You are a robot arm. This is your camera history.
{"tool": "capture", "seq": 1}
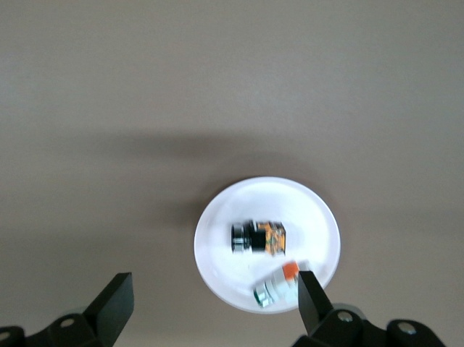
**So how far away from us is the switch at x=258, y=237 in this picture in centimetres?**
34.0

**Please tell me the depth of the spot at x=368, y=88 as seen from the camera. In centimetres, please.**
33.2

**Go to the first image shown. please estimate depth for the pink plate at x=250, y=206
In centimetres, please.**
35.9

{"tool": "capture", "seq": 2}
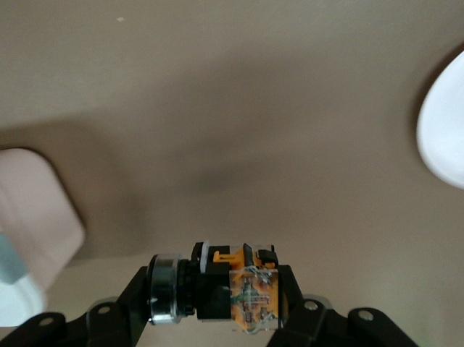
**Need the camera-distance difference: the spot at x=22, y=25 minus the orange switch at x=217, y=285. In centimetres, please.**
21.3

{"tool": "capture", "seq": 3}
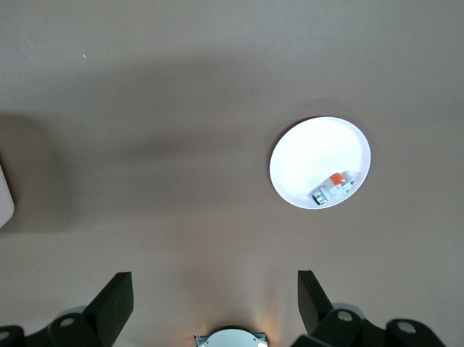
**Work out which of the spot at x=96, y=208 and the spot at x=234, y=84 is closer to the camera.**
spot at x=234, y=84

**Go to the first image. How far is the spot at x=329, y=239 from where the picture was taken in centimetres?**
36.0

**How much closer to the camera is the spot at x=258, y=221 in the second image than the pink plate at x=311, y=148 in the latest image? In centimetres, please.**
9.1

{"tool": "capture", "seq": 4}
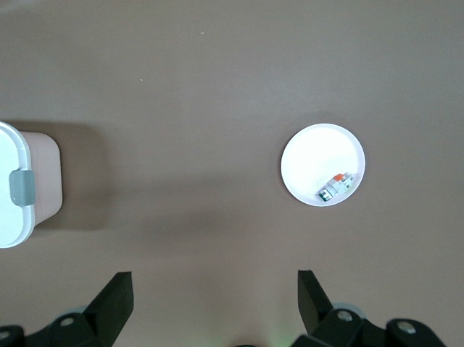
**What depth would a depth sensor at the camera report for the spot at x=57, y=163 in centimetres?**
62.6

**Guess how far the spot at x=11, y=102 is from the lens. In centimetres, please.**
63.1

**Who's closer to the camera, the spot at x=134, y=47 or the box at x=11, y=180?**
box at x=11, y=180

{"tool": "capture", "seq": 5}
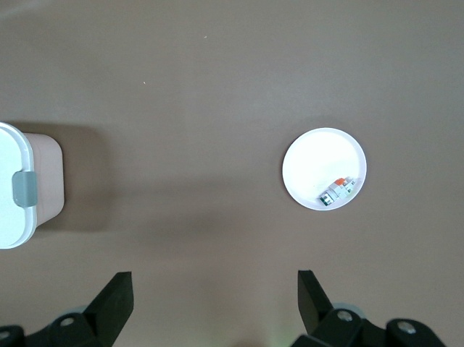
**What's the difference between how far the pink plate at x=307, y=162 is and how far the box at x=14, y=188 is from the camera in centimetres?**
13.3

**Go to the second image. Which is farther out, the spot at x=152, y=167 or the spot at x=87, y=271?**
spot at x=87, y=271

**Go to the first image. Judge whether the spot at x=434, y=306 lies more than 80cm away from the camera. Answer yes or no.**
No.

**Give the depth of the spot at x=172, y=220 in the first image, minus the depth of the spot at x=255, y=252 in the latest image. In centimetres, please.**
-29.6

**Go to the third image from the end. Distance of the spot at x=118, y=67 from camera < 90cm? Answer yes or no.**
Yes.

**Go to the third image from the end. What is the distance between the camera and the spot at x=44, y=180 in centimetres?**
54.6

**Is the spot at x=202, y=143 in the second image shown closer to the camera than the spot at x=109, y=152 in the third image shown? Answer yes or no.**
Yes.

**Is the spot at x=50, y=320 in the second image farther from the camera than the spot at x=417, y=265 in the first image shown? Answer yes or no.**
No.

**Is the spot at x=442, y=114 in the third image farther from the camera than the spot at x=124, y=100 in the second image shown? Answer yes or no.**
Yes.

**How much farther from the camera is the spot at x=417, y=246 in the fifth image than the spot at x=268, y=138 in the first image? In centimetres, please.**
30.6

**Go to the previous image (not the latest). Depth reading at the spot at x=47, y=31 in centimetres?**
60.7

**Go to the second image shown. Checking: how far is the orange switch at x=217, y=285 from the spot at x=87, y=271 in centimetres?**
51.6

